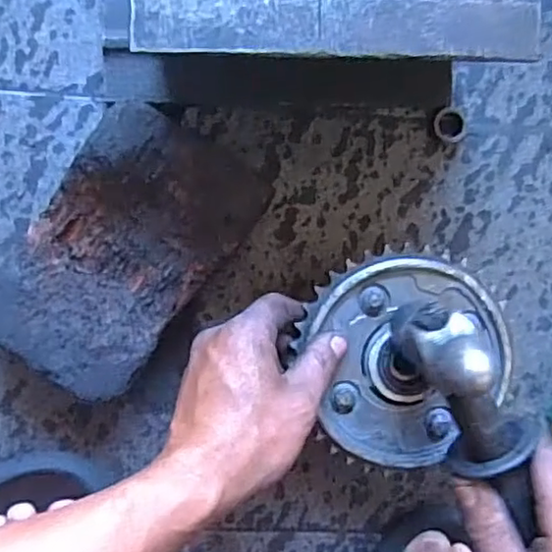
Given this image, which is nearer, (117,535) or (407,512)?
(117,535)

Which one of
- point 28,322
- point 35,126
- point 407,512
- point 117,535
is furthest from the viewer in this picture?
point 407,512

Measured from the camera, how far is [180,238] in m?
0.413

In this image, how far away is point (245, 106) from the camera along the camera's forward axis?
0.443 meters

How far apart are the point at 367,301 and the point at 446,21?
0.170 metres

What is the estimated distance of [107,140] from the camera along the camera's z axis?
386 mm

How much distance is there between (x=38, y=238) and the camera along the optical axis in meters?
0.403

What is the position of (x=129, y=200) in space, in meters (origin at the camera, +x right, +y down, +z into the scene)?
(-0.091, -0.047, 0.409)

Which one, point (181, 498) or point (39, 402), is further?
point (39, 402)

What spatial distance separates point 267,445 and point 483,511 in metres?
0.116

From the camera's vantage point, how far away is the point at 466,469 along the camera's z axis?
0.338 m

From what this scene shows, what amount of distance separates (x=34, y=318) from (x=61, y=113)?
141 mm

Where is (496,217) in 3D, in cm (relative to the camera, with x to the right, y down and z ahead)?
(15.8, -4.2, 46.2)

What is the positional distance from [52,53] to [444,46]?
0.873ft

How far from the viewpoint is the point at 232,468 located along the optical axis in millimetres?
332

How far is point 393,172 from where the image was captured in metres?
0.456

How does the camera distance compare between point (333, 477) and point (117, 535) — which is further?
point (333, 477)

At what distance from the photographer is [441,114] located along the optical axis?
0.446 meters

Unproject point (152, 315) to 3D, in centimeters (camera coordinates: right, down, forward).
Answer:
(-7.9, 2.5, 42.2)

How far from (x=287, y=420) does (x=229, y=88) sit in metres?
0.225

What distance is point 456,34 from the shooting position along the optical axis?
0.997 feet

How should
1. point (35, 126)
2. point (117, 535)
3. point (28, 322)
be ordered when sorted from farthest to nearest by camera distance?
point (35, 126) → point (28, 322) → point (117, 535)

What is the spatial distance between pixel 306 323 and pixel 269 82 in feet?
0.549
